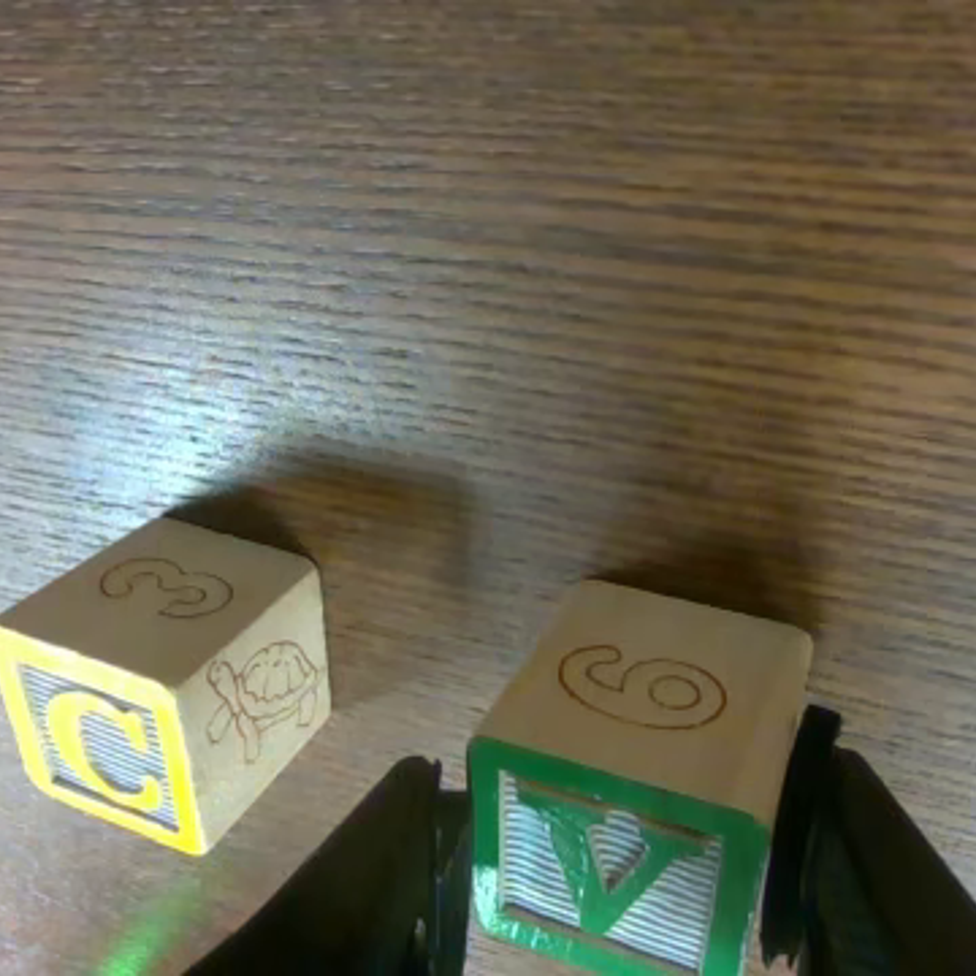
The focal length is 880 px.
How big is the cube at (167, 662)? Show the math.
Real size ≈ 4.6 cm
Endpoints: (46, 794), (275, 548)
Size in pixels = sqrt((275 - 46)^2 + (794 - 548)^2) = 336 px
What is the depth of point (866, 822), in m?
0.075
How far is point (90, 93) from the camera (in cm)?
10.6
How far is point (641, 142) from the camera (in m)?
0.086
